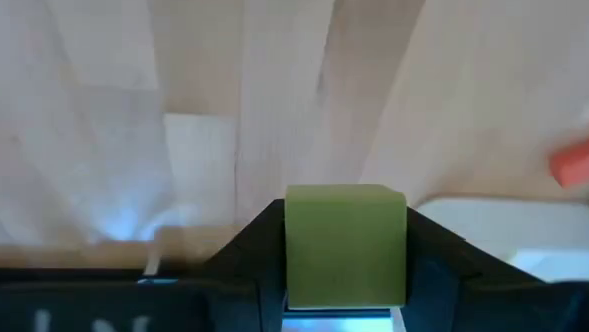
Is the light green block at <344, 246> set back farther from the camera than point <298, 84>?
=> No.
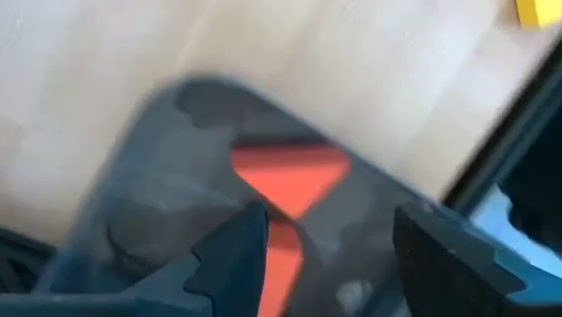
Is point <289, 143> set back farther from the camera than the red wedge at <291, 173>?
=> Yes.
